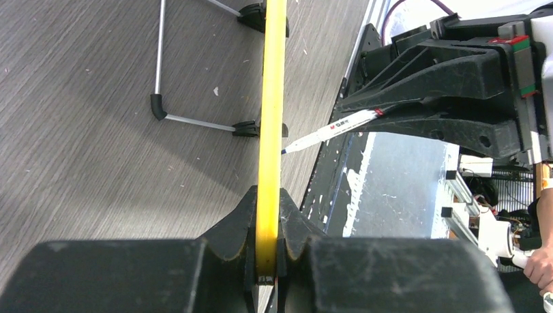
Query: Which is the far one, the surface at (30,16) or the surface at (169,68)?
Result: surface at (169,68)
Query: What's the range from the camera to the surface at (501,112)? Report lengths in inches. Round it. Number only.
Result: 7
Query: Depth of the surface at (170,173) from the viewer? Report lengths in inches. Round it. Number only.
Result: 12
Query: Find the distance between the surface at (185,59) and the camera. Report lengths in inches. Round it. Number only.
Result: 13
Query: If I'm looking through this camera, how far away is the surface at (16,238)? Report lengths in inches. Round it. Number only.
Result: 8
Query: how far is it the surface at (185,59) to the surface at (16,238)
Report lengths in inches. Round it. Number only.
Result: 9
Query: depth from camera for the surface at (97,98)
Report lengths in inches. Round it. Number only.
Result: 10
